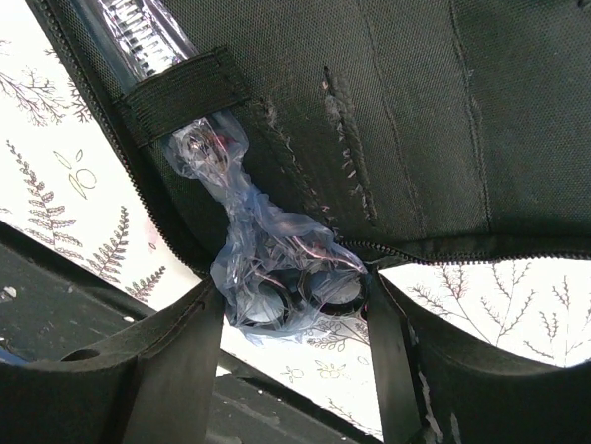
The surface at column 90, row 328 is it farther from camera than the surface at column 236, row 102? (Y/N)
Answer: Y
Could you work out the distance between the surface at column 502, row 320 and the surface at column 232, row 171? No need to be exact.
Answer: approx. 0.12 meters
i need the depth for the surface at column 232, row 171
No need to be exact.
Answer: approx. 0.12 meters
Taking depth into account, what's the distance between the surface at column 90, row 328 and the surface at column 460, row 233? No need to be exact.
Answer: approx. 0.16 meters
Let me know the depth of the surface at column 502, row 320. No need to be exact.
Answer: approx. 0.16 meters
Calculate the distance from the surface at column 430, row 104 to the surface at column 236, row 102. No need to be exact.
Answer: approx. 0.06 meters
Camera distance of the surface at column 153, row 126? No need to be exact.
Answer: approx. 0.13 meters
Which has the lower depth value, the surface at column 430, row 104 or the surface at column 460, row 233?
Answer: the surface at column 430, row 104
